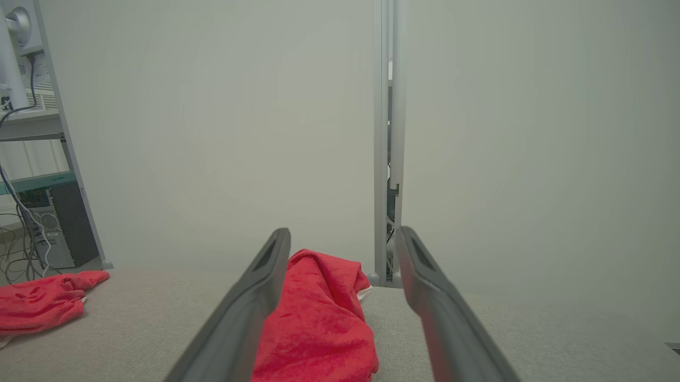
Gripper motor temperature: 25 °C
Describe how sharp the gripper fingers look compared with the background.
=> The gripper fingers look blurry, while the background is somewhat sharper.
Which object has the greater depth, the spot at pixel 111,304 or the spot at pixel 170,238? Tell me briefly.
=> the spot at pixel 170,238
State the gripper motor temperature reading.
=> 25 °C
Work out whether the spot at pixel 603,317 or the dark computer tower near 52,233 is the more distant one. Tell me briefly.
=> The dark computer tower near 52,233, I'd say.
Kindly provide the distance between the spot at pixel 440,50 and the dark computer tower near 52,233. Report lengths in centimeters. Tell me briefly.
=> It's about 161.9 cm.
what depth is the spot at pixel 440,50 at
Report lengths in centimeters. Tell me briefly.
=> 57.4 cm from the camera.
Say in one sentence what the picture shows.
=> The picture shows a gripper's view of red cloth on a light grey surface in front of pale partition panels.
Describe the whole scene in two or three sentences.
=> Two gripper fingers reach over a light grey surface where red cloth lies in the middle and at the left. Pale upright panels stand behind it, with a narrow gap between them. At the left edge, a dark computer tower and some cables can be seen past the panel.
